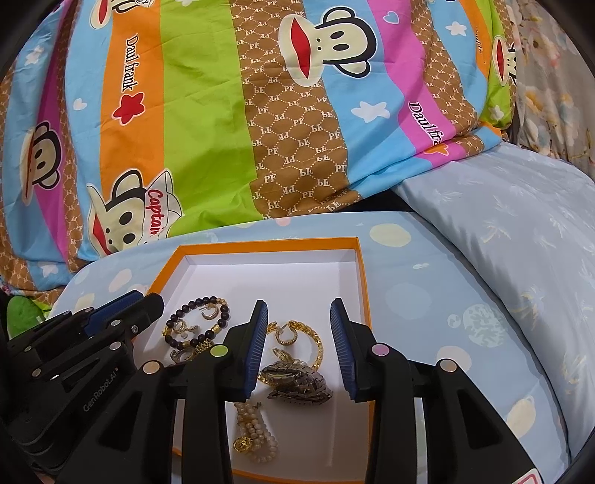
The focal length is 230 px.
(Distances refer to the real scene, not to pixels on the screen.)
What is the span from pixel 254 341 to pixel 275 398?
84 millimetres

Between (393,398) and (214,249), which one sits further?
(214,249)

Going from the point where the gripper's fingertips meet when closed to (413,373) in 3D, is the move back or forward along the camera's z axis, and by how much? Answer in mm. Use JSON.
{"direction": "back", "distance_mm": 63}

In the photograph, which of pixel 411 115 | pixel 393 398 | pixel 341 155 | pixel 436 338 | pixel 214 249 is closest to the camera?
pixel 393 398

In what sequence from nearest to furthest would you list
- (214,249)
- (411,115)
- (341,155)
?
(214,249) → (341,155) → (411,115)

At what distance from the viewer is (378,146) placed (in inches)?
12.68

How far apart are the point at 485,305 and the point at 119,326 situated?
28.1 cm

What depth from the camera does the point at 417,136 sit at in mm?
330

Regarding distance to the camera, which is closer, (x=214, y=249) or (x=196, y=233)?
(x=214, y=249)

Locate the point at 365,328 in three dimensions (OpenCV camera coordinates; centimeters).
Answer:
(2.8, 3.2, 8.9)

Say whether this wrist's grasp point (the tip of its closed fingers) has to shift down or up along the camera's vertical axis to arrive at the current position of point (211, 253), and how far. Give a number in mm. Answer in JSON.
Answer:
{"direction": "up", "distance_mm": 33}

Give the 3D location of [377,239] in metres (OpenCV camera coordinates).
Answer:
(0.093, -0.013, 0.262)

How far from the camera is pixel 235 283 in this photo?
0.232 meters

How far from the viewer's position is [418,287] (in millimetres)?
197

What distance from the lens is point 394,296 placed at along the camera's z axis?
0.194 metres

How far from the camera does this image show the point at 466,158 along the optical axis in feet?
1.141

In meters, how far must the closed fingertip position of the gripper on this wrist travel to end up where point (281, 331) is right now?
0.061

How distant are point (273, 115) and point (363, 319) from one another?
32.5cm

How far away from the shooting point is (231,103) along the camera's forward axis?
0.299 m

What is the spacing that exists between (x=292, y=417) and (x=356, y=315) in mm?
97

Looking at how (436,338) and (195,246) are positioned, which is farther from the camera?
(195,246)

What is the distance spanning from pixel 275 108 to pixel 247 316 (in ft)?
1.039

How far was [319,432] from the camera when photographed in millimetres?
115

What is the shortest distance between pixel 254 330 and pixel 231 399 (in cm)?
3.2

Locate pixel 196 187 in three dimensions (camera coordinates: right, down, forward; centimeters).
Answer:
(-16.0, -9.9, 32.7)

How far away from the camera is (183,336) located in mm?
185

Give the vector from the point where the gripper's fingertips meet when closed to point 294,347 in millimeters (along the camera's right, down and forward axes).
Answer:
(-5, 39, 41)
